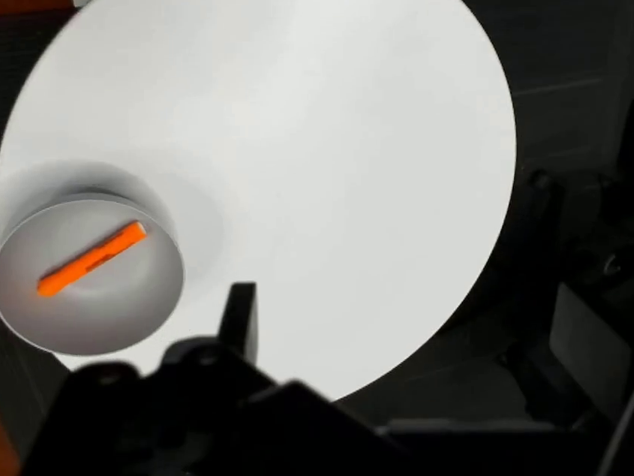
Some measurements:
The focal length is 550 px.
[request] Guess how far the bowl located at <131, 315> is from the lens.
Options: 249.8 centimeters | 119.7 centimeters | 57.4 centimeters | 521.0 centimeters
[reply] 57.4 centimeters
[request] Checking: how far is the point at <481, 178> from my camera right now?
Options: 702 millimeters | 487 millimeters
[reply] 702 millimeters
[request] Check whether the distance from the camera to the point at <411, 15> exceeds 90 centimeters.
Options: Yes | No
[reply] No
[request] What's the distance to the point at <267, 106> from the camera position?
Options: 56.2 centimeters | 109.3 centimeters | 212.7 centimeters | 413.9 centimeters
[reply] 56.2 centimeters
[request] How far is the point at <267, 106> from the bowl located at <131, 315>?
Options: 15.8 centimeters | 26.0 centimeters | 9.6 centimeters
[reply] 26.0 centimeters
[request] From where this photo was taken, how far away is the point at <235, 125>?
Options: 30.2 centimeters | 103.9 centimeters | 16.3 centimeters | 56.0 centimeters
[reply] 56.0 centimeters
